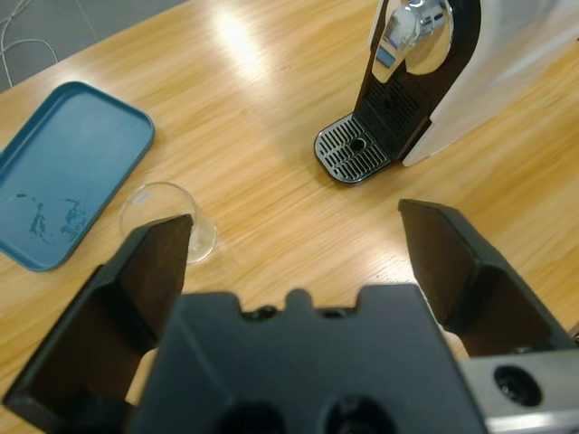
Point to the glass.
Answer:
(166,201)

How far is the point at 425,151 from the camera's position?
32.5 cm

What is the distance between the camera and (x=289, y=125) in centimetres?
36.8

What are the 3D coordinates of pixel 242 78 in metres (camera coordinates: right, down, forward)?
(-0.077, -0.224, 0.385)

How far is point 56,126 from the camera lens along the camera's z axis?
363mm

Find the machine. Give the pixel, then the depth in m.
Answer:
[435, 63], 0.198 m

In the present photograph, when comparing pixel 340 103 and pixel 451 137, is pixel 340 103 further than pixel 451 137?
Yes

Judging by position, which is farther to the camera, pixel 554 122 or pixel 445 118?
pixel 554 122

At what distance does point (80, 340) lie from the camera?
0.205ft

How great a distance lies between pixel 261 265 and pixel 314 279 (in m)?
0.066

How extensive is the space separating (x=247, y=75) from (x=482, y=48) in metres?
0.305

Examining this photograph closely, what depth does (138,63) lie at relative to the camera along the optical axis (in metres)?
0.389

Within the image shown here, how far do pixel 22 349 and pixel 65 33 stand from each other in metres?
1.883

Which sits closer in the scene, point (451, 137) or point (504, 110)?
point (451, 137)

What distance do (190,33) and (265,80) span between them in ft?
0.471

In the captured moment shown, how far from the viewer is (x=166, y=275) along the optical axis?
9.5 centimetres

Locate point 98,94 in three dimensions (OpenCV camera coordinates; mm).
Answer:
(-276, -196, 371)

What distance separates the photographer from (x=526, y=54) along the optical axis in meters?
0.222

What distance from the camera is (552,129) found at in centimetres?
37.0
